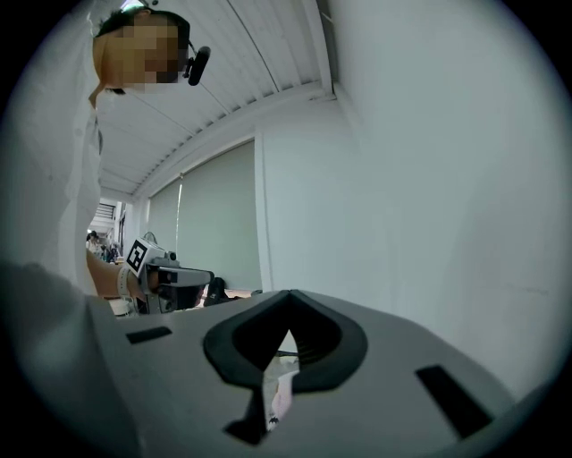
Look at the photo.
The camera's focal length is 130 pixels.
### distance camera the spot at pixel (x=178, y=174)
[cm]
around 188.0 cm

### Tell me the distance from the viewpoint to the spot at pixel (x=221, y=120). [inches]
around 54.9 in

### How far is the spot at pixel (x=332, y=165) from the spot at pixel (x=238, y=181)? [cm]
around 107.0 cm

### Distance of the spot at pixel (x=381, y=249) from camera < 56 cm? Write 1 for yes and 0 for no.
0

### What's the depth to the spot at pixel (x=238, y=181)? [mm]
around 1501 mm

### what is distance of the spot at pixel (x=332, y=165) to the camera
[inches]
around 40.1 in

